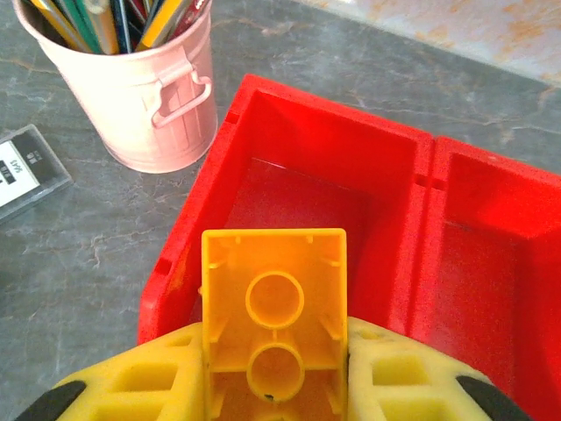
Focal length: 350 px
real distance the spot at pixel (99, 115) to the yellow brick near (273, 297) ... 0.180 m
real distance the spot at pixel (455, 290) to the spot at pixel (18, 384) ... 0.290 m
real distance the spot at pixel (219, 22) to the spot at pixel (17, 199) ... 0.233 m
real distance the spot at pixel (330, 379) to the spot at pixel (234, 257) ... 0.035 m
the yellow brick near (273, 297) range from camera ... 0.080 m
the spot at pixel (234, 257) distance from lens ... 0.079 m
the spot at pixel (455, 290) camera distance ... 0.250 m
